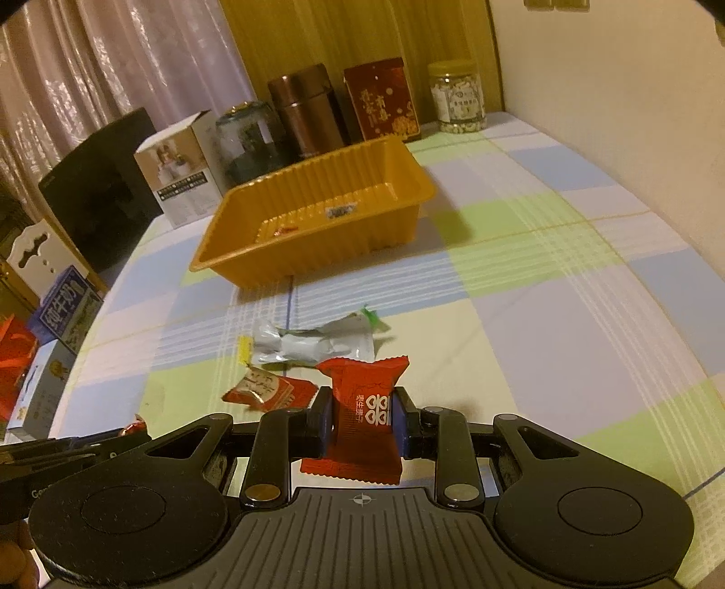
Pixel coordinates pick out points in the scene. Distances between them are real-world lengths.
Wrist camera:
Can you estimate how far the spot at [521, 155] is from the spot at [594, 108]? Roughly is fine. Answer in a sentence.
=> It comes to 6 in.
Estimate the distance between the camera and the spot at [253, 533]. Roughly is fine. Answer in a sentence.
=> The camera is 2 in from the spot at [253, 533].
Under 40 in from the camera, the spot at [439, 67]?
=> yep
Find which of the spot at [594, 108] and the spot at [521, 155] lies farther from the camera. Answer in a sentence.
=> The spot at [521, 155] is more distant.
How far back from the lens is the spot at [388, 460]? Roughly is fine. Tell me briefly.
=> Depth: 5 in.
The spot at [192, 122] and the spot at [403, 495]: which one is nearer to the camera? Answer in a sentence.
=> The spot at [403, 495] is in front.
